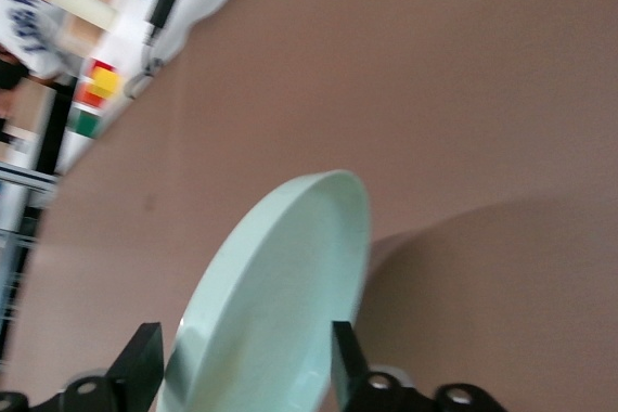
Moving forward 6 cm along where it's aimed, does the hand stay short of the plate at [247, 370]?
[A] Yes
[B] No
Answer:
B
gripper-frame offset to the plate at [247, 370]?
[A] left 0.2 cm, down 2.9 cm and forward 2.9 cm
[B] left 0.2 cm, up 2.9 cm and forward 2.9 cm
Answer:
A
